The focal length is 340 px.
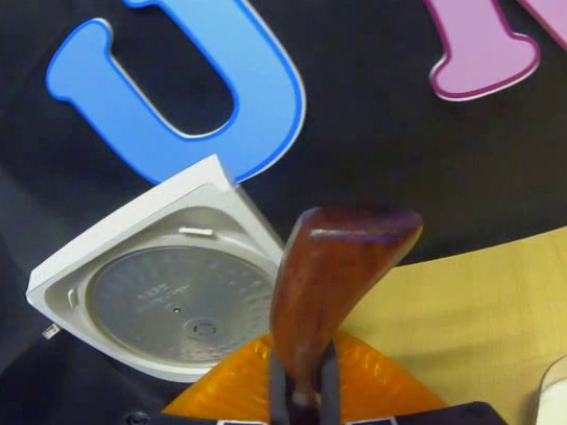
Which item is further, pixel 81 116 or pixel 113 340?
pixel 81 116

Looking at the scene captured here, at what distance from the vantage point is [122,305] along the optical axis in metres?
0.247

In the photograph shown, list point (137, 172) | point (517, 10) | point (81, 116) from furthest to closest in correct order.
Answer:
point (137, 172) → point (81, 116) → point (517, 10)

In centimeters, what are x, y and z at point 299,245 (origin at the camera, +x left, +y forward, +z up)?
(-0.4, 8.3, -0.9)

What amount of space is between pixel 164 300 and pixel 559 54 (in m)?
0.445

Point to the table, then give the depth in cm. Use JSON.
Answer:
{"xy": [561, 270], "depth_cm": 36.9}

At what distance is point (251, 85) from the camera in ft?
0.991

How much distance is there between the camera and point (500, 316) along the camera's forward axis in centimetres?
38.5

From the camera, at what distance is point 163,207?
0.669 ft

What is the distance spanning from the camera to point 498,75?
0.797 feet

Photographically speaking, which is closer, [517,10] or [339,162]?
[517,10]

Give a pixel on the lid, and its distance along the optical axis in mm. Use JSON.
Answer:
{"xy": [169, 286], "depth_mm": 246}

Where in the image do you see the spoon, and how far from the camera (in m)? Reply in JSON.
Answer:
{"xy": [331, 281], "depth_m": 0.084}

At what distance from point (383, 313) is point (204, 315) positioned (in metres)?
0.348

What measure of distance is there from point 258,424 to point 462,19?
12.75 inches

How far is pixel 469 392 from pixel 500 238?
0.270 metres

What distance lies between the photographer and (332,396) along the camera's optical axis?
85mm

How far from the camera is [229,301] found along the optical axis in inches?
10.59

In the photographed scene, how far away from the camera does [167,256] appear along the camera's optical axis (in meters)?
0.230

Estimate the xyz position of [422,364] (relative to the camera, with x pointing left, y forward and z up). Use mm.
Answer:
(-189, 396, -245)
